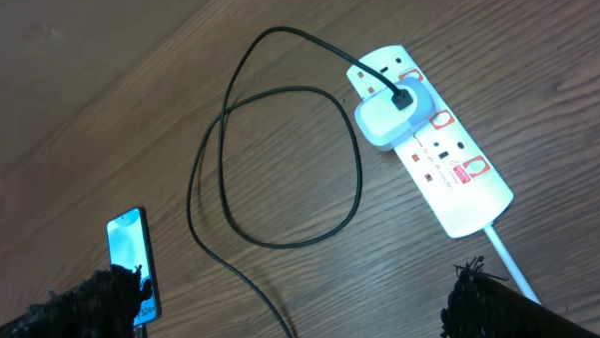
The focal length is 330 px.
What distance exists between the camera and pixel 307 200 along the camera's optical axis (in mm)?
376

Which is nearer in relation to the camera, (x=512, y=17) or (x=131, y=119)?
(x=512, y=17)

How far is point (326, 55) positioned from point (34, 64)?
0.446m

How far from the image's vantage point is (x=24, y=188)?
61.4 centimetres

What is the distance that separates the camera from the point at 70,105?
57.5cm

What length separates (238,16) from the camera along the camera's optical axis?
47.2 cm

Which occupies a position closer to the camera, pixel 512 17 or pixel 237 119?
pixel 512 17

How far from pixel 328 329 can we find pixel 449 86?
0.283 meters

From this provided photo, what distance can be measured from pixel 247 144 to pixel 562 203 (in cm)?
33.6

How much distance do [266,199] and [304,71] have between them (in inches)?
6.61

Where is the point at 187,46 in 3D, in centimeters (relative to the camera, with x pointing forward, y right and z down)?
(50.4, -17.7, -19.2)

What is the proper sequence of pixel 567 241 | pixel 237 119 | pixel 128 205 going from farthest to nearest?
pixel 128 205 → pixel 237 119 → pixel 567 241

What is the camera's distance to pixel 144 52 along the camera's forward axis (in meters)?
0.539

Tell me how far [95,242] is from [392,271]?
45.4 cm

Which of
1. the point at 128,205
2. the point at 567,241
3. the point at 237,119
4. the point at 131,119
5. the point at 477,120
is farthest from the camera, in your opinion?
the point at 131,119

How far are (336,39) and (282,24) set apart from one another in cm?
8.8

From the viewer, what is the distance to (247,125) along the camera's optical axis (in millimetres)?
430

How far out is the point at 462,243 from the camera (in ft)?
1.000

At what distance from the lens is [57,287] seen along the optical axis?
523 millimetres

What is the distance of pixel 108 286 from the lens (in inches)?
3.13

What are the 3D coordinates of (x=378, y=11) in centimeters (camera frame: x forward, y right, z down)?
(38.3, 9.4, -18.8)

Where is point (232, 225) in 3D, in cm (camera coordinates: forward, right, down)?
(40.3, -8.4, 7.0)

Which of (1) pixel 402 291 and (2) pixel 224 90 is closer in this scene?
(1) pixel 402 291
